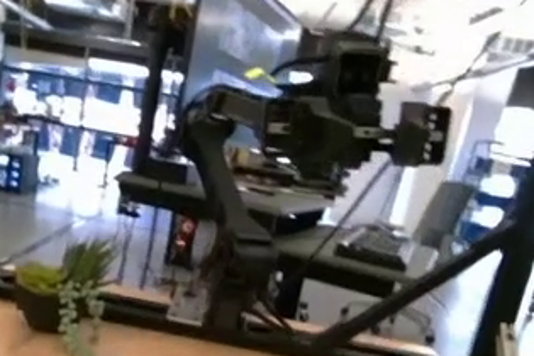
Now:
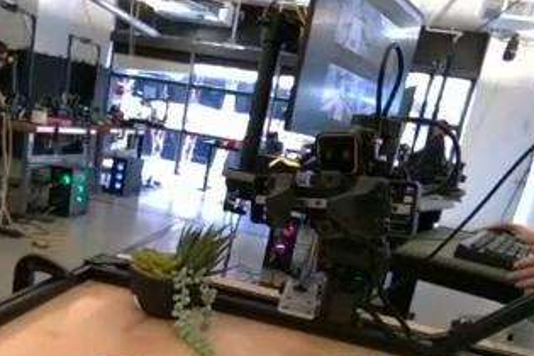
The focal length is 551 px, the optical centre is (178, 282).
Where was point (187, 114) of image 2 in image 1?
[84, 109]
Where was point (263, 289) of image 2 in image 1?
[155, 295]
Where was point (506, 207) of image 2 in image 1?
[383, 203]
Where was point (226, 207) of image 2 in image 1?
[120, 210]
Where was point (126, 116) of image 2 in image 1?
[20, 111]
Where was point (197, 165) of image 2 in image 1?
[96, 161]
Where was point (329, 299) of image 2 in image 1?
[216, 304]
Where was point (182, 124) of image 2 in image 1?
[79, 120]
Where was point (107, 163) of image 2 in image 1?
[2, 160]
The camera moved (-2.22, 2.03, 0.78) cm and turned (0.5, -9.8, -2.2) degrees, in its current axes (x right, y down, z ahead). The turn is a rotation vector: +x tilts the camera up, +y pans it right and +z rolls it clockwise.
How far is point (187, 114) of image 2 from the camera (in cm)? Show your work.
In image 1: (84, 109)
Lens distortion: small
Without the rotation = (84, 109) rotated by (-0.5, 9.8, 2.2) degrees = (186, 115)
Parallax in x = 186 - 187 = -1 px, too small to triangulate
Estimated depth ≈ 532.3 cm
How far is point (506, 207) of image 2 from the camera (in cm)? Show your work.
In image 1: (383, 203)
Lens distortion: small
Without the rotation = (383, 203) rotated by (-0.5, 9.8, 2.2) degrees = (502, 212)
Parallax in y = 212 - 207 = 5 px, too small to triangulate
Estimated depth ≈ 470.6 cm
